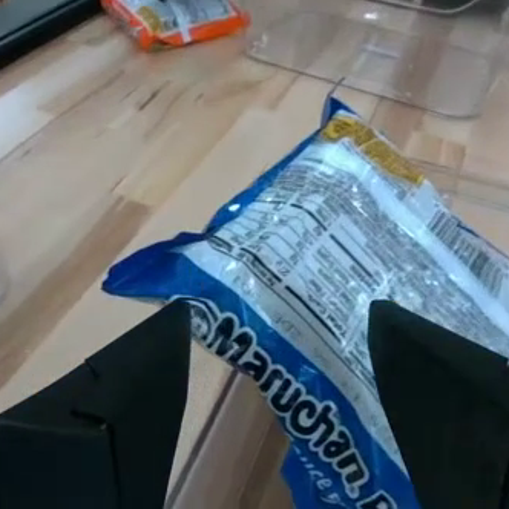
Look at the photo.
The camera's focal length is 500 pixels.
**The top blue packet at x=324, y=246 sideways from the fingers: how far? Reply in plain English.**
Centering the tool tip on the top blue packet at x=324, y=246 calls for a sideways translation of 1.5 centimeters right.

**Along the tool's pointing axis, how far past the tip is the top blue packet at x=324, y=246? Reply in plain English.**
In the pointing direction, the distance still to close between the jaws and the top blue packet at x=324, y=246 is 3.0 centimeters.

